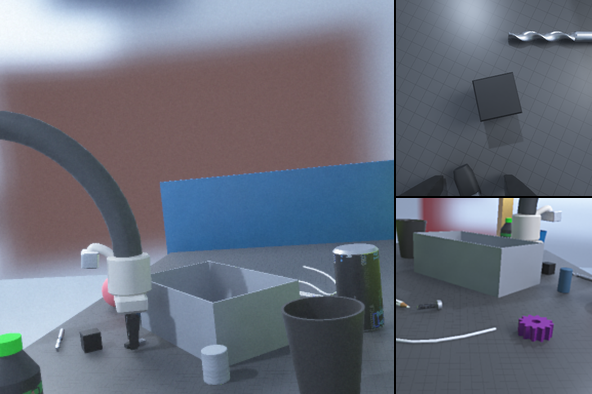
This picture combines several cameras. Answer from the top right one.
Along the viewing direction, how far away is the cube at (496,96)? ~101 millimetres.
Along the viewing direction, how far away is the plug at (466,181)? ~113 millimetres.
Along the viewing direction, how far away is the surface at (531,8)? ~138 millimetres.
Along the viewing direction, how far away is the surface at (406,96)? ~129 millimetres.
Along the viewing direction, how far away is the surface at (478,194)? ~114 millimetres.
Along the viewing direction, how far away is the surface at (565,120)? ~127 millimetres.
